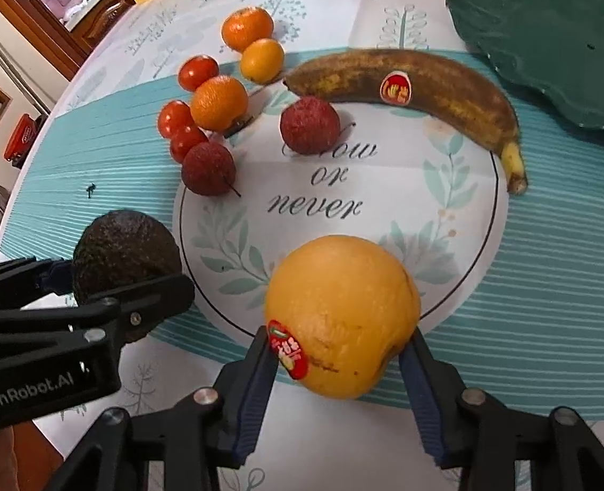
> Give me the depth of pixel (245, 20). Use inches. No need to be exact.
9 in.
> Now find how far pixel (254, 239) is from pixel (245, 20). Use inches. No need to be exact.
7 in.
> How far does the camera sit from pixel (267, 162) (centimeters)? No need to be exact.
20 cm.
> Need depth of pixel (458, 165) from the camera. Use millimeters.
156 mm.
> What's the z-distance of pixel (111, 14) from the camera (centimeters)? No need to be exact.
103 cm.
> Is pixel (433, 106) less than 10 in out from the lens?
Yes.
